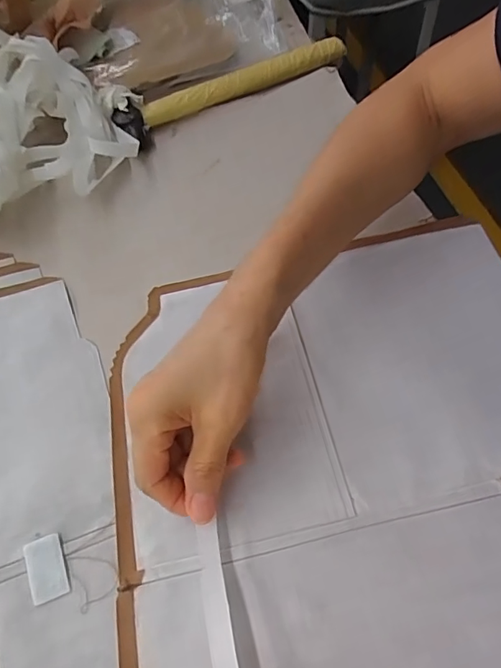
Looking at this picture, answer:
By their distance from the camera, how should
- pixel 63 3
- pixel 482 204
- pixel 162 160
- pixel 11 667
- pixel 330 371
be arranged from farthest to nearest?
1. pixel 63 3
2. pixel 162 160
3. pixel 482 204
4. pixel 330 371
5. pixel 11 667

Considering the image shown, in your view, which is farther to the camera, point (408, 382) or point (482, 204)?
point (482, 204)

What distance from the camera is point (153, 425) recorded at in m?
0.255

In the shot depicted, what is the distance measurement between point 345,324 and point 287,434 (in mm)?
94

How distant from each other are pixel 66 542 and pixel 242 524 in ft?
0.334

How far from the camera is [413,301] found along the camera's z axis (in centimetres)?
37.8

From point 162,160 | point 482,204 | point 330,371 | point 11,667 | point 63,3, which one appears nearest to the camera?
point 11,667

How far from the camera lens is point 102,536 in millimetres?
292

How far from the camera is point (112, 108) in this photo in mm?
476

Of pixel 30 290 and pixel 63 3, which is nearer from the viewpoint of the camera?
pixel 30 290

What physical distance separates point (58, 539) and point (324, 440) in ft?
0.549

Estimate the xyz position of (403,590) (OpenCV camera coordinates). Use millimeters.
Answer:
(83, 139, 272)

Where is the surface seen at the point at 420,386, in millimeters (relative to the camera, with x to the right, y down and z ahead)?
(117, 36, 338)

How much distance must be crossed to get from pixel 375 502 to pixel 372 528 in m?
0.015

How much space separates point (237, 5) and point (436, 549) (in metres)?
0.615

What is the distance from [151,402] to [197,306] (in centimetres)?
13.7

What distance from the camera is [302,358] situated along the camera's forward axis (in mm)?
339

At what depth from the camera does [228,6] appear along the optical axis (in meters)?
0.581

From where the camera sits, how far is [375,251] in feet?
1.291

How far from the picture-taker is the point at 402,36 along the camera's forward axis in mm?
1380

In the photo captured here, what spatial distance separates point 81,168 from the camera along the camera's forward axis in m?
0.422

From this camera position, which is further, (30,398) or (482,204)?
(482,204)

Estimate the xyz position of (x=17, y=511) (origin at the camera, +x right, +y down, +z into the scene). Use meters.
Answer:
(-0.137, 0.104, 0.296)
